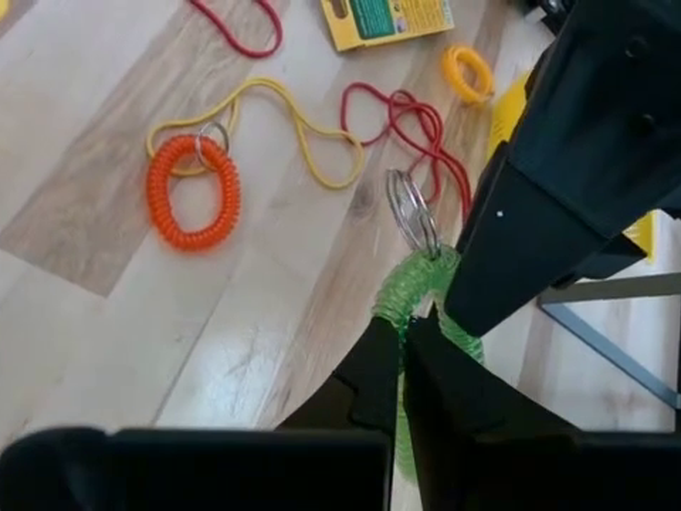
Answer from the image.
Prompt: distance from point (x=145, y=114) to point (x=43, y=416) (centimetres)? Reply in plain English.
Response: Going straight from point (x=145, y=114) to point (x=43, y=416) covers 13.9cm.

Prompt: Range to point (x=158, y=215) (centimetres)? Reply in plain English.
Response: The distance from the camera to point (x=158, y=215) is 21.3cm.

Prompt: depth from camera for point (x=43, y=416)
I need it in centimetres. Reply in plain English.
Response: Relative to the camera, point (x=43, y=416) sits at a depth of 18.2cm.

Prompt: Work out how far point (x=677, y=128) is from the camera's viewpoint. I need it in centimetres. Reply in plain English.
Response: Point (x=677, y=128) sits 10.1cm from the camera.

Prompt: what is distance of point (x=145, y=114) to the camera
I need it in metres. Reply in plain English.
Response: Looking through the camera, point (x=145, y=114) is about 0.224m away.

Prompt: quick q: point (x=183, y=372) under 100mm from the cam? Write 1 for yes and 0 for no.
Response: 0

